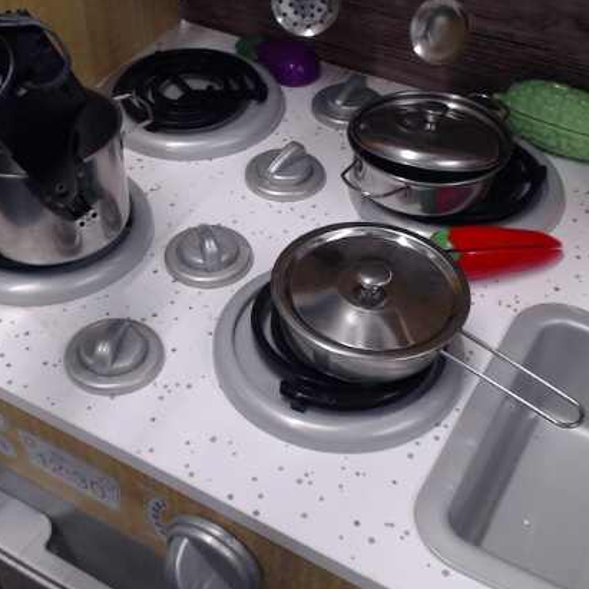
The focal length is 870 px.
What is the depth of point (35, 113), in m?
0.394
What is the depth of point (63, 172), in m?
0.396
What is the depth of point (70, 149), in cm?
39.9
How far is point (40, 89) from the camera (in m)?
0.384
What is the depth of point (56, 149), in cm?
40.0
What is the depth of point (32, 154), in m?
0.402
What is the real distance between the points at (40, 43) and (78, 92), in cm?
3.5
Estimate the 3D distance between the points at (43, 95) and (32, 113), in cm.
1.1
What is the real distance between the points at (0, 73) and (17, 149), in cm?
4.8
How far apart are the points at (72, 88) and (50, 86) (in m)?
0.012
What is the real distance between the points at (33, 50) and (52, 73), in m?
0.017
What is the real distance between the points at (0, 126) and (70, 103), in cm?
3.5
